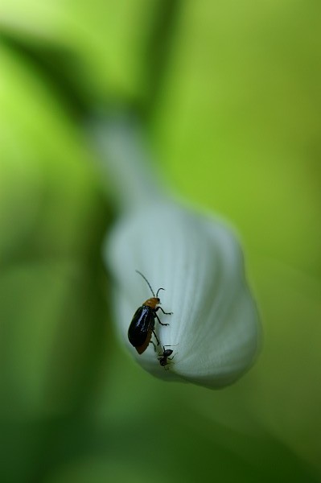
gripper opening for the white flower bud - 14 millimetres
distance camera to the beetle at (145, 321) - 111 millimetres
